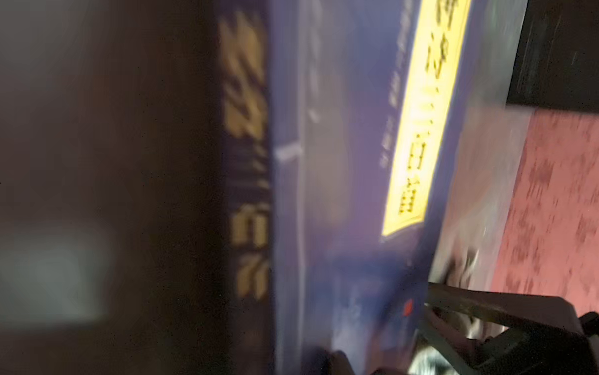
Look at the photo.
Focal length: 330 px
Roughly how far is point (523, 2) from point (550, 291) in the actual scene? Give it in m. 0.513 metres
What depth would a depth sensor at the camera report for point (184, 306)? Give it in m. 0.074 metres
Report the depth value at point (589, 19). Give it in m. 0.291 metres
